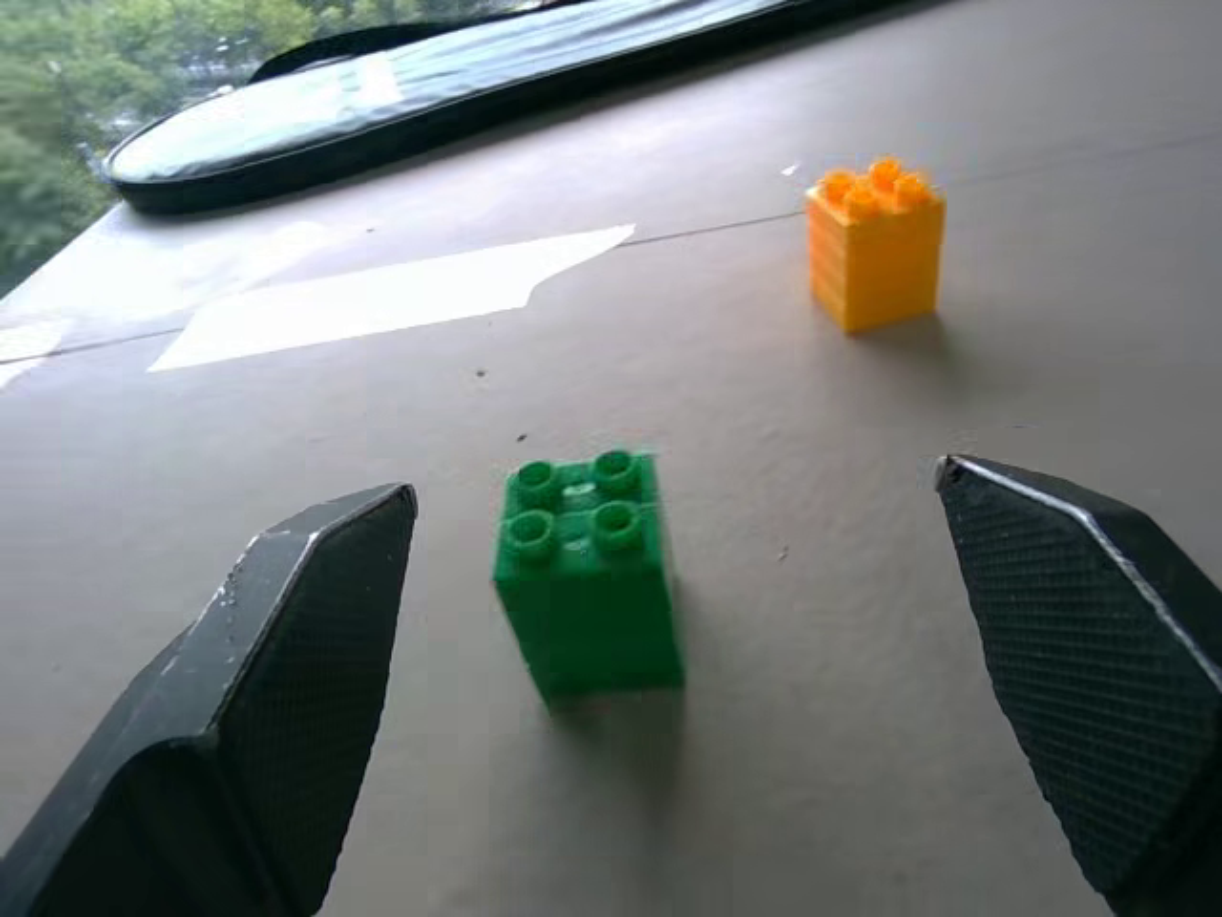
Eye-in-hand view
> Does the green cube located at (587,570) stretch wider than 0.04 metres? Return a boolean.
False
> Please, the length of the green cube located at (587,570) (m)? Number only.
0.046
